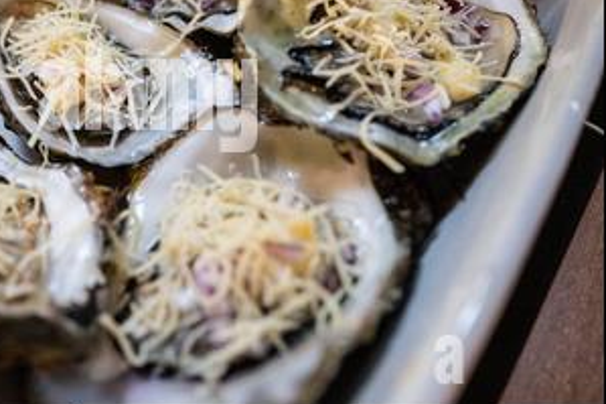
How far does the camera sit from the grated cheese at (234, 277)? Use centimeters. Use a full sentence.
Measured from the camera, the grated cheese at (234, 277) is 27.9 cm away.

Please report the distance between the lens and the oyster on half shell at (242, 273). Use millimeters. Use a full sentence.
The oyster on half shell at (242, 273) sits 279 mm from the camera.

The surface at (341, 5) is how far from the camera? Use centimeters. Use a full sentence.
Along the camera's viewing axis, the surface at (341, 5) is 34.2 cm out.

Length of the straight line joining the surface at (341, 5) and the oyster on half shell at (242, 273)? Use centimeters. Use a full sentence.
The surface at (341, 5) and the oyster on half shell at (242, 273) sit about 10.0 cm from each other.

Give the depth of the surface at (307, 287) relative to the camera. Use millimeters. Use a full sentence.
The surface at (307, 287) lies at roughly 279 mm from the camera.

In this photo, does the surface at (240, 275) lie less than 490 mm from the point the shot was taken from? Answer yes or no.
yes

